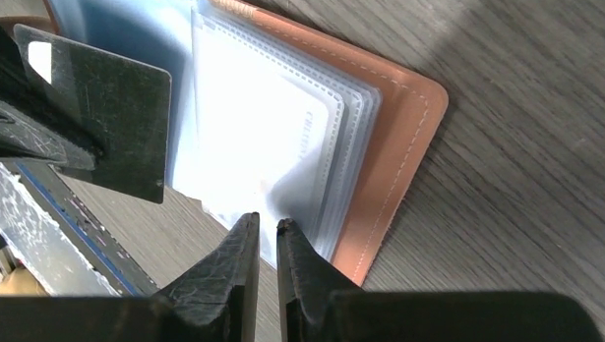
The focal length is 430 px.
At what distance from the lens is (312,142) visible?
118 millimetres

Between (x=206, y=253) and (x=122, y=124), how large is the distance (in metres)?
0.10

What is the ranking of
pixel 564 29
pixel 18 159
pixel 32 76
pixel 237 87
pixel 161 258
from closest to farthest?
pixel 564 29 → pixel 237 87 → pixel 32 76 → pixel 18 159 → pixel 161 258

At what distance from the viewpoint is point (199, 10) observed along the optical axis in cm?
12.4

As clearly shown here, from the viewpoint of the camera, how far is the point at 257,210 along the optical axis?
15.5 cm

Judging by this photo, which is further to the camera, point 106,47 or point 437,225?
point 106,47

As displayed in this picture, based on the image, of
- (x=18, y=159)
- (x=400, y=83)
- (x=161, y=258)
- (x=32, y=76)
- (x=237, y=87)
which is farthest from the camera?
(x=161, y=258)

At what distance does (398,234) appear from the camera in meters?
0.14

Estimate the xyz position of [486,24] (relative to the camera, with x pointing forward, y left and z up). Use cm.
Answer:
(9.1, -3.8, 3.1)

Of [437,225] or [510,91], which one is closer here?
[510,91]

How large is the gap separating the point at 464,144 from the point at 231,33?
68 mm

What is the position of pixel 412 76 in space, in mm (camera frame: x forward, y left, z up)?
(104, -26, 23)

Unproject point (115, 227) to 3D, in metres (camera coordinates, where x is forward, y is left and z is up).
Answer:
(0.318, 0.144, -0.044)

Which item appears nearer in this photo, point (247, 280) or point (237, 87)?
point (247, 280)

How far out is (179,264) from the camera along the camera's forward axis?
0.28 metres

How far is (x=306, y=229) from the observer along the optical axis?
5.60 inches

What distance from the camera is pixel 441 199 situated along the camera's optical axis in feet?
0.40

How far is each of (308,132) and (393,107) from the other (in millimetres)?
23

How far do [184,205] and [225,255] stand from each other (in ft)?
0.42

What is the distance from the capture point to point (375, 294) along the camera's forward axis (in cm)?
3.5

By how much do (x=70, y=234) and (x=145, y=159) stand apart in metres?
0.29

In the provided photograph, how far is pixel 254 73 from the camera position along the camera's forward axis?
118 mm

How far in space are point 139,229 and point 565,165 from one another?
259 mm
